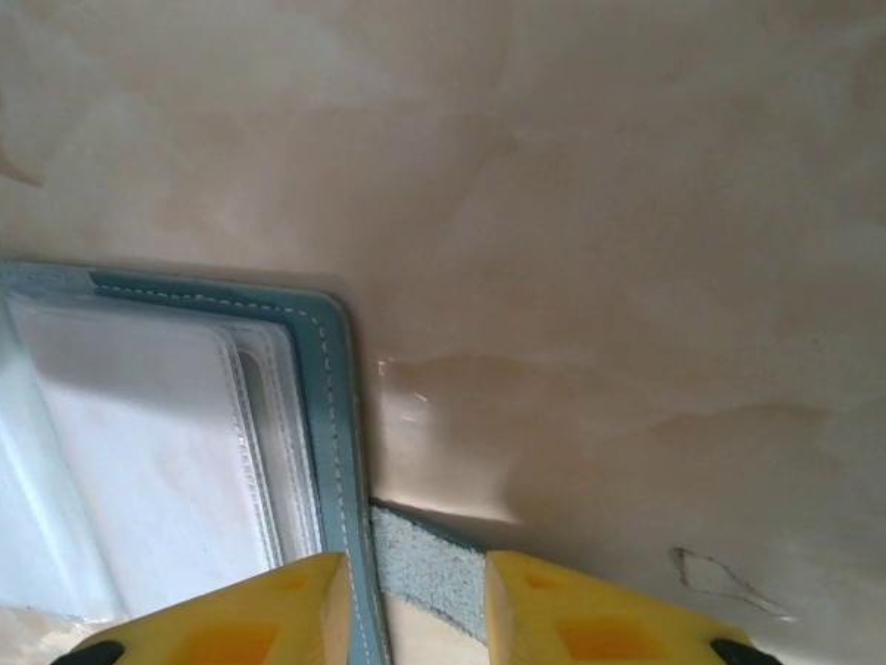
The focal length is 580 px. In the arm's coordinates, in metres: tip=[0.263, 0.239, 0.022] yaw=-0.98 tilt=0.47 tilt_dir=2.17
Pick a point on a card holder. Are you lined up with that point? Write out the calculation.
Card holder: pixel (329, 384)
Spot straight below the gripper: (444, 539)
Offset right in the image ≈ -0.020 m
Offset up in the image ≈ 0.027 m
Image right, in the arm's axes = (cos(yaw), sin(yaw)) = (cos(-0.98), sin(-0.98)) = (0.557, -0.830)
Image up, in the arm's axes = (-sin(yaw), cos(yaw)) = (0.830, 0.557)
Move = offset right * image right + offset up * image up = -0.020 * (0.557, -0.830) + 0.027 * (0.830, 0.557) = (0.011, 0.032) m
Goal = tip + move = (0.263, 0.239) + (0.011, 0.032) = (0.274, 0.271) m
Distance to move = sqrt(0.011^2 + 0.032^2) = 0.034 m
Lined up (within 0.02 m)? 0.034 >= 0.02, so no
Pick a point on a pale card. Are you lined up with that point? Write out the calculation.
Pale card: pixel (151, 444)
Spot straight below the gripper: (444, 539)
Offset right in the image ≈ -0.059 m
Offset up in the image ≈ 0.007 m
Image right, in the arm's axes = (cos(yaw), sin(yaw)) = (cos(-0.98), sin(-0.98)) = (0.557, -0.830)
Image up, in the arm's axes = (-sin(yaw), cos(yaw)) = (0.830, 0.557)
Move = offset right * image right + offset up * image up = -0.059 * (0.557, -0.830) + 0.007 * (0.830, 0.557) = (-0.027, 0.053) m
Goal = tip + move = (0.263, 0.239) + (-0.027, 0.053) = (0.236, 0.292) m
Distance to move = sqrt((-0.027)^2 + 0.053^2) = 0.059 m
Lined up (within 0.02 m)? 0.059 >= 0.02, so no
